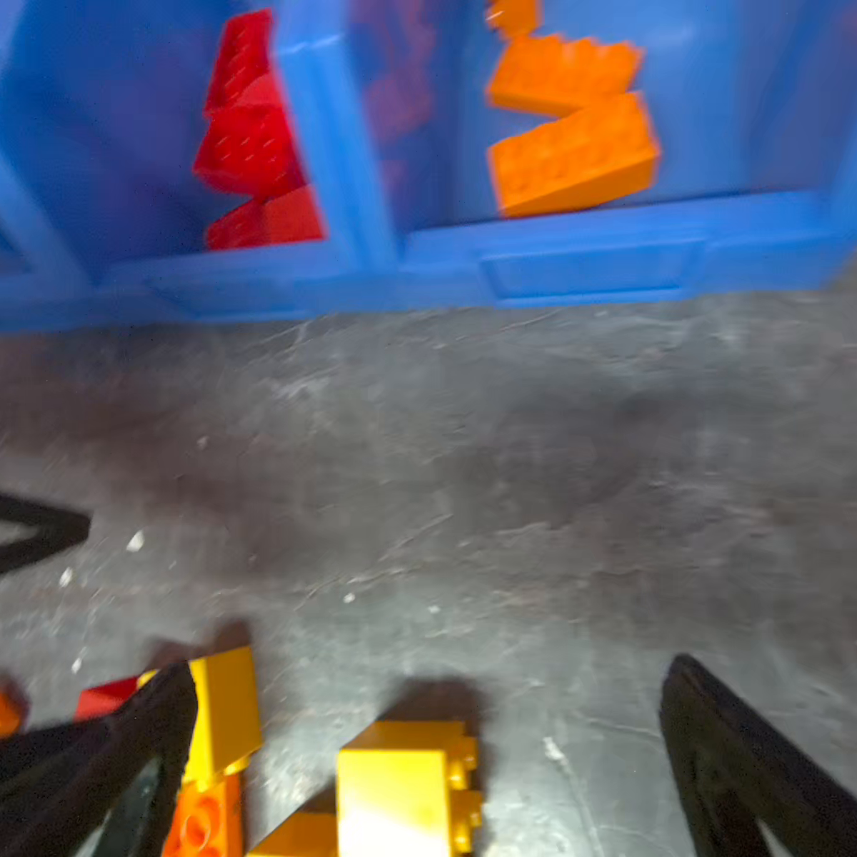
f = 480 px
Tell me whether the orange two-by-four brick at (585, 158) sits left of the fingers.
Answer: no
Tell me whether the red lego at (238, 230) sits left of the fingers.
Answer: yes
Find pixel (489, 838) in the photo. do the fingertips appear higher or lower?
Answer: higher
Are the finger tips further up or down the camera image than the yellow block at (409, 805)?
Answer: up
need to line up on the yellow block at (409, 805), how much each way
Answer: 3 millimeters left / 88 millimeters down
